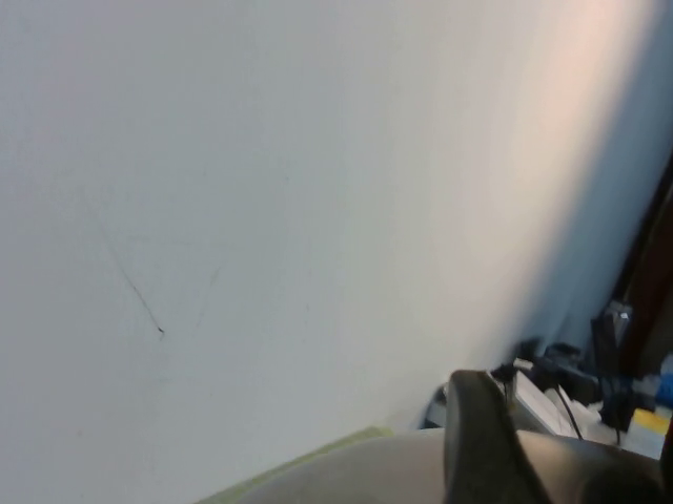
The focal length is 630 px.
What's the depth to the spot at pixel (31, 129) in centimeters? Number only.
30.6
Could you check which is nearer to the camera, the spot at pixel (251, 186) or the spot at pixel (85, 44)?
spot at pixel (85, 44)
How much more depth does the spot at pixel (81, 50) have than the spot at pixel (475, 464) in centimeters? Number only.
22.6
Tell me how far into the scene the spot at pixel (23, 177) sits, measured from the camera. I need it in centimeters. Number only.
31.4
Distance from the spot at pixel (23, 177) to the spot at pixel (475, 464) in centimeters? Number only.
29.6
